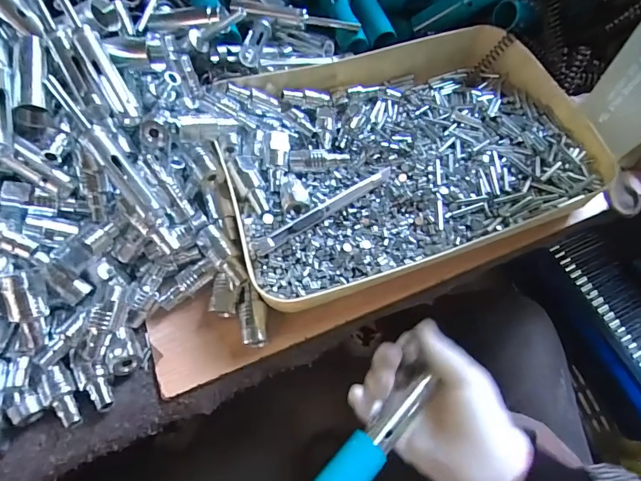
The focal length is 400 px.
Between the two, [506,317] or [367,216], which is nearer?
[367,216]

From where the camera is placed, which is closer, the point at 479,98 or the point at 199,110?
the point at 199,110

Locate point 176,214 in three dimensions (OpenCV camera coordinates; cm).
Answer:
(-10.8, -1.9, 31.2)

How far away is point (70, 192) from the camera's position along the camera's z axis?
0.305 m

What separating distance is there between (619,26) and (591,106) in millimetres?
92

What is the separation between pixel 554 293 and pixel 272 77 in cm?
50.6

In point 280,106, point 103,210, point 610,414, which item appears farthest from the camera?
point 610,414

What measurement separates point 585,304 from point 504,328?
0.152 m

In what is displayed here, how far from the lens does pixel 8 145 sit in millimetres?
276

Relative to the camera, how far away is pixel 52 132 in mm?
299

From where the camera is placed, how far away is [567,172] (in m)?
0.338

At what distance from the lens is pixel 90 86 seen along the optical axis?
30.8cm

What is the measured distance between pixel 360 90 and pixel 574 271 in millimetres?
450

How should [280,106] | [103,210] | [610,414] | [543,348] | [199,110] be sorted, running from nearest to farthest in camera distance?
[103,210] < [199,110] < [280,106] < [543,348] < [610,414]

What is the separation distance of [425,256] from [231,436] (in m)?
0.652

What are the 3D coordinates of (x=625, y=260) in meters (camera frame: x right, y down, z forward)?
(0.495, 0.032, 0.610)

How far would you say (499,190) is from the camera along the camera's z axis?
1.078 ft

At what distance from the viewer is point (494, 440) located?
270mm

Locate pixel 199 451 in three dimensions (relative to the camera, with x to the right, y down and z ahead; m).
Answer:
(-0.225, 0.397, 0.770)

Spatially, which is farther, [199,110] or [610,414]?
[610,414]

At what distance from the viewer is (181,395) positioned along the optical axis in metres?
0.299

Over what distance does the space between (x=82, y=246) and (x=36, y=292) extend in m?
0.042

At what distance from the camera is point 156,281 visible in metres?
0.315
